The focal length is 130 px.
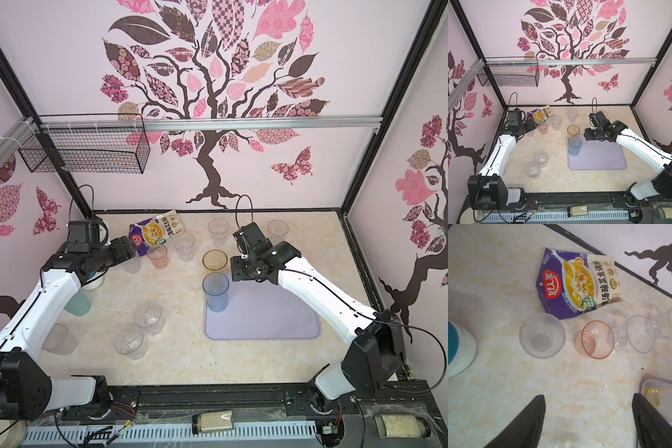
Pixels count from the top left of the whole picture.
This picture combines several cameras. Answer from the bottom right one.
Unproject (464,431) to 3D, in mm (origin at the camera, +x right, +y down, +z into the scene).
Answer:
(-149, 144, 251)

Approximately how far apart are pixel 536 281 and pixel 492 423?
0.905 ft

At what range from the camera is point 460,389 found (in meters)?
0.261

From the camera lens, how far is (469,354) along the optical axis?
0.797ft

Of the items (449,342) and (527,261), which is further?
(527,261)

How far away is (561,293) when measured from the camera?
1.054 ft

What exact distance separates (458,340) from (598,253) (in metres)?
0.419

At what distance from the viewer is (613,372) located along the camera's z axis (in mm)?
314

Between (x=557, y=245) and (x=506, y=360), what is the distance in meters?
0.308

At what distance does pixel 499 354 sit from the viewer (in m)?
0.280

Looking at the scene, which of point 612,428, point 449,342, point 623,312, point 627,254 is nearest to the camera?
point 449,342

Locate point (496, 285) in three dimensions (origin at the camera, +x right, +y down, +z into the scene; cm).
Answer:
(-13.2, -10.3, 30.4)

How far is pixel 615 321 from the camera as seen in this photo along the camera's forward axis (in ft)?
1.131

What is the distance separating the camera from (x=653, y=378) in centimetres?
33.2

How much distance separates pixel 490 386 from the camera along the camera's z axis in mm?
268

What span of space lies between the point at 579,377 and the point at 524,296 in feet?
0.717

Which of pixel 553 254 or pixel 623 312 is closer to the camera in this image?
pixel 553 254
